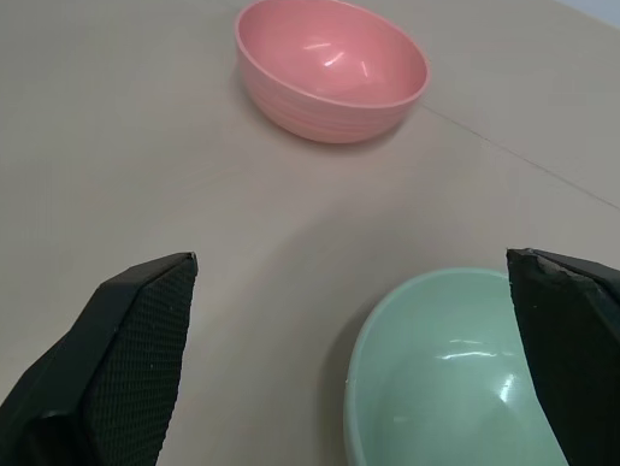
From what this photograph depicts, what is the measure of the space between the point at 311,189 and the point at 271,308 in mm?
90

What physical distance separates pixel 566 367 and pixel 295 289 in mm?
184

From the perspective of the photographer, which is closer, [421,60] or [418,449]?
[418,449]

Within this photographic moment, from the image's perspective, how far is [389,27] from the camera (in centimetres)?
34.3

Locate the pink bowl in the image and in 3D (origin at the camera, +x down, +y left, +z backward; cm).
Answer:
(331, 68), at (-12.3, -1.6, -35.0)

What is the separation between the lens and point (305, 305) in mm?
249

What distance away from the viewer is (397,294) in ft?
0.679

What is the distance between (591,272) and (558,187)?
1.048 ft

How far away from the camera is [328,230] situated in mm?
284

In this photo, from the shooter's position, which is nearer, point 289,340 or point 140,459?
point 140,459

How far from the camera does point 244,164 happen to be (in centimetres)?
30.1

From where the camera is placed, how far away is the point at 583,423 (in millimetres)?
72

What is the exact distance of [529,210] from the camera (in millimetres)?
336

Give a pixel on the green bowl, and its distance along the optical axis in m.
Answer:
(461, 397), 0.226 m

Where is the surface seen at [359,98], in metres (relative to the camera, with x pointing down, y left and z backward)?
(-0.098, -0.036, -0.340)

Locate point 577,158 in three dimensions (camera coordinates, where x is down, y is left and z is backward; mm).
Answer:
(-62, -221, -387)

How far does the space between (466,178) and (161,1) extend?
29.2 cm

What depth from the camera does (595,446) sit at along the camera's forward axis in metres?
0.069
